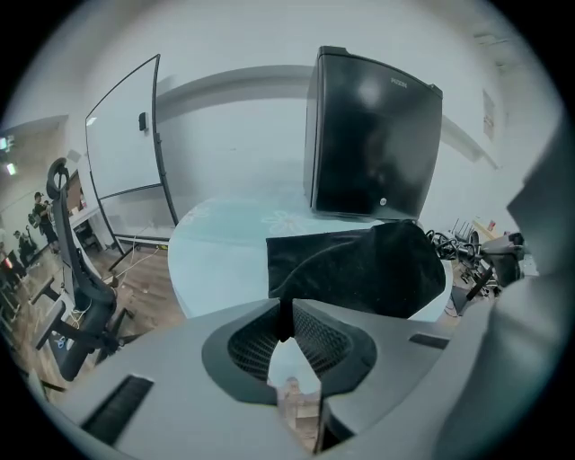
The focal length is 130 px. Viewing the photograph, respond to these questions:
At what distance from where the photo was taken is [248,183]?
944mm

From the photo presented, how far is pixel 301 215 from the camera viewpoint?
43.4 centimetres

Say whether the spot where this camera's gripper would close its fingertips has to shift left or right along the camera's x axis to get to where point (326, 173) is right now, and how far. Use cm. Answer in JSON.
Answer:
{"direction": "right", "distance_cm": 9.4}

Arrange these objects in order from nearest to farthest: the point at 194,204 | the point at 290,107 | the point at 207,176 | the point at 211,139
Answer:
the point at 290,107 → the point at 211,139 → the point at 207,176 → the point at 194,204

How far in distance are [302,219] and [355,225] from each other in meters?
0.163

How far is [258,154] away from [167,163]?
31.44 inches

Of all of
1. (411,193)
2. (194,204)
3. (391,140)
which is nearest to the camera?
(391,140)

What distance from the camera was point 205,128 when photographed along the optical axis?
73.8 cm

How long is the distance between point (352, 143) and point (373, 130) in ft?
0.219

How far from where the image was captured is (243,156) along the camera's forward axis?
0.851 m

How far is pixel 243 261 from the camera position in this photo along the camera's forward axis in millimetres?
263

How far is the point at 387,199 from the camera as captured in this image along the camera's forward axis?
345 mm

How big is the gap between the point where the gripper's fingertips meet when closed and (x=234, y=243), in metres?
0.244

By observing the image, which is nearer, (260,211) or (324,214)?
(324,214)

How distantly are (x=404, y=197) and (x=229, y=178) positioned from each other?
1.026m

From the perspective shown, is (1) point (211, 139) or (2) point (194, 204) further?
(2) point (194, 204)

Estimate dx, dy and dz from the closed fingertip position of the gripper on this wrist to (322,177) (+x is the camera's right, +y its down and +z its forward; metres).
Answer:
(0.083, -0.194, 0.226)

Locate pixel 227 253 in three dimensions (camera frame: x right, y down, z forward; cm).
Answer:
(-13.0, 5.0, 28.0)

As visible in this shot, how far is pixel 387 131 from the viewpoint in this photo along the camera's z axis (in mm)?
253

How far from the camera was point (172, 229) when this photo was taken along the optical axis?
1.114 metres

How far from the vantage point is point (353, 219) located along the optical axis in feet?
1.293

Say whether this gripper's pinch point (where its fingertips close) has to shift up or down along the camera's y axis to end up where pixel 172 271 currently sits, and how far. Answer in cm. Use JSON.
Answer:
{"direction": "down", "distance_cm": 3.1}

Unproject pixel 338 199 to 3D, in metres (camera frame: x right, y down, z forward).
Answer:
(0.142, -0.089, 0.360)

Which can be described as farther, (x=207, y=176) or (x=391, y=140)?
(x=207, y=176)

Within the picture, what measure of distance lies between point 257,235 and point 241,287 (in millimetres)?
151

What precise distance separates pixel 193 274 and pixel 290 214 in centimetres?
32.1

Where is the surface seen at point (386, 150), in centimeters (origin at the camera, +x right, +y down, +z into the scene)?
(26.2, -21.2, 27.8)
